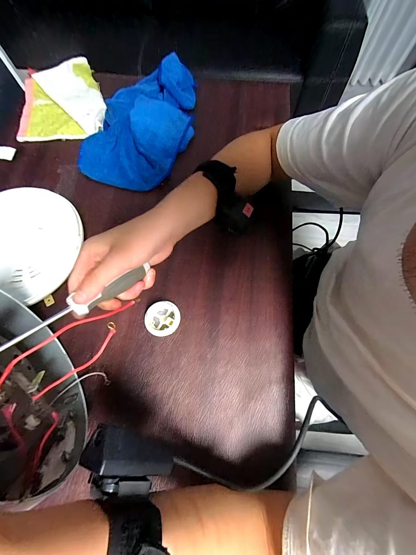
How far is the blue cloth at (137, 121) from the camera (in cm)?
45.2
